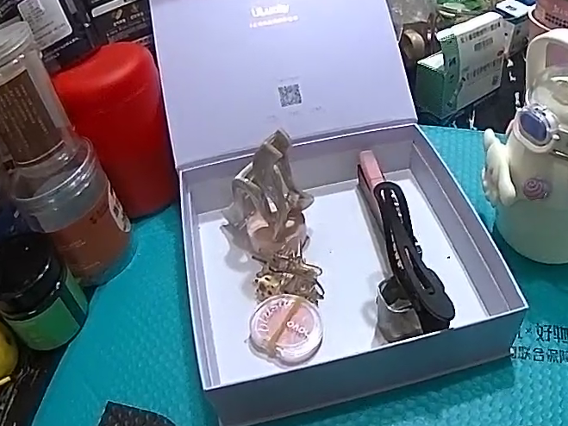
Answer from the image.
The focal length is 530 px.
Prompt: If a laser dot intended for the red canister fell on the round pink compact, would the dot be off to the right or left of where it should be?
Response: right

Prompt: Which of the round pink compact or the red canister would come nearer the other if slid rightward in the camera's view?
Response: the red canister

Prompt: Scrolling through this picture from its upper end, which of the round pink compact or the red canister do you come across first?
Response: the red canister

